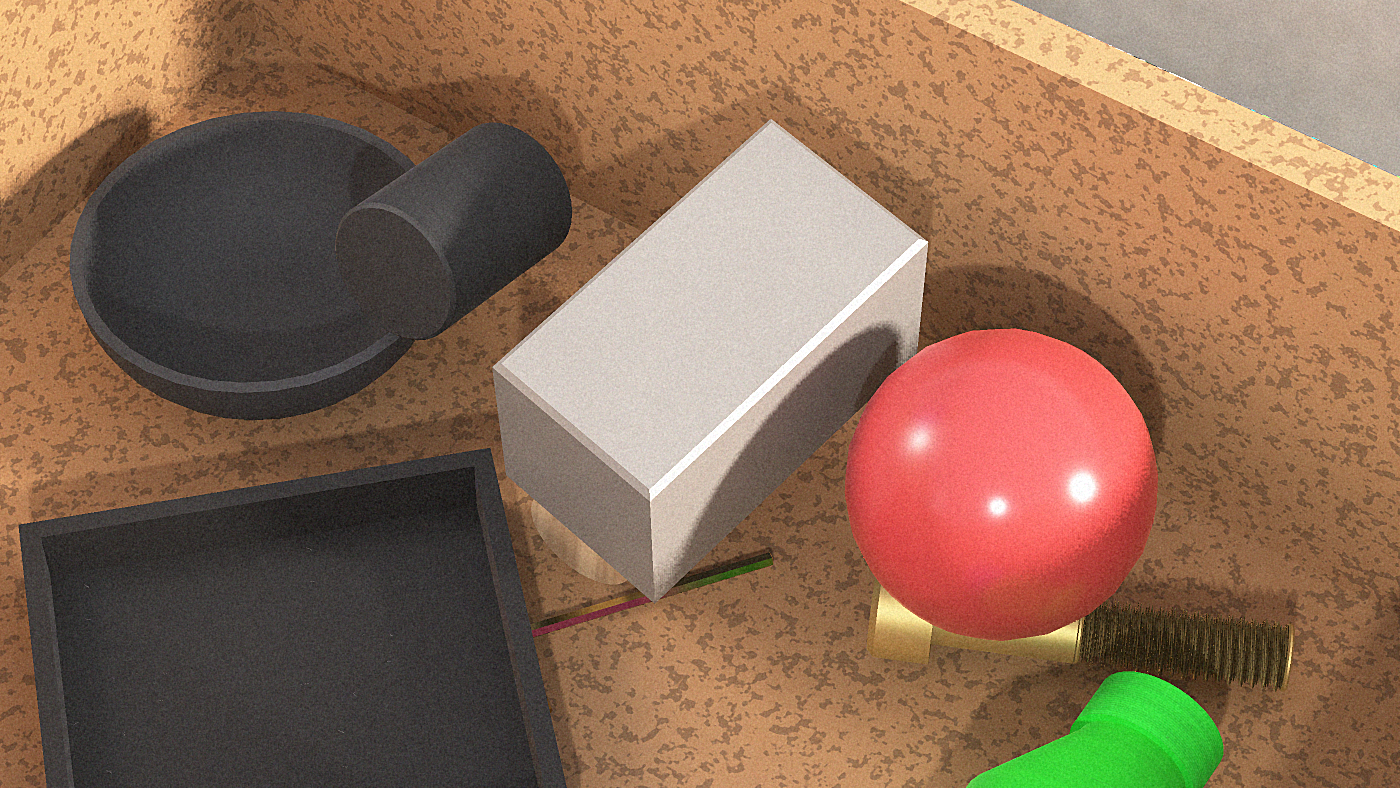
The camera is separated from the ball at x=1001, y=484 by 0.672 m.
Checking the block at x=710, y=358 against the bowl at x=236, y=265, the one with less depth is the block.
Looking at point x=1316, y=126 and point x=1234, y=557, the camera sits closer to point x=1234, y=557.
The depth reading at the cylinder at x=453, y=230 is 0.736 m.
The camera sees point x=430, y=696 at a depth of 0.729 m.
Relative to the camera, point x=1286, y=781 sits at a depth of 0.725 m.
